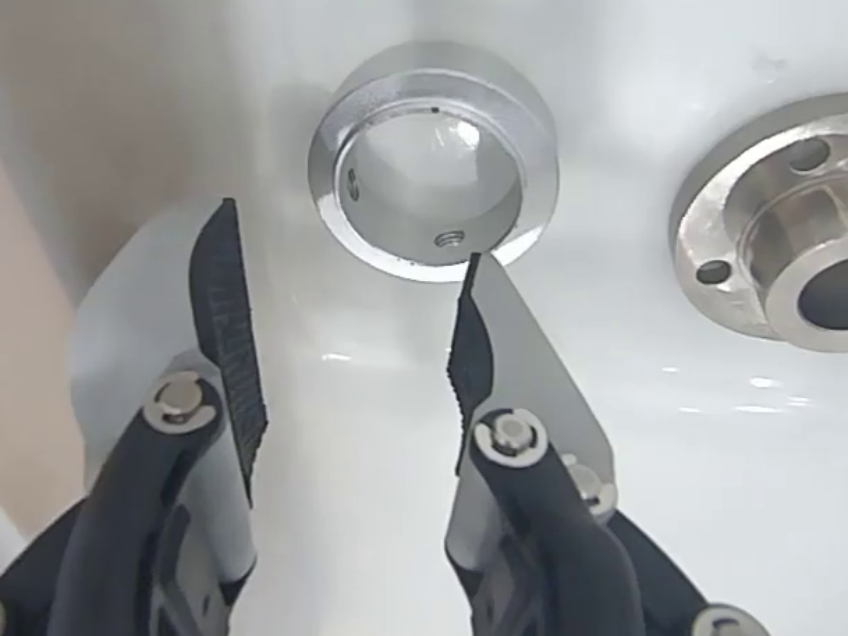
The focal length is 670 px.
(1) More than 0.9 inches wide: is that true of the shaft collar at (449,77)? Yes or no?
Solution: Yes.
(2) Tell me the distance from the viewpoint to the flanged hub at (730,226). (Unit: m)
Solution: 0.129 meters.
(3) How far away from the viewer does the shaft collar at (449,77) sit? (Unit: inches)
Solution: 4.9 inches.
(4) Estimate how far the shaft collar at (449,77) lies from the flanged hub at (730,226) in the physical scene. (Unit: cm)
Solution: 6.2 centimeters.
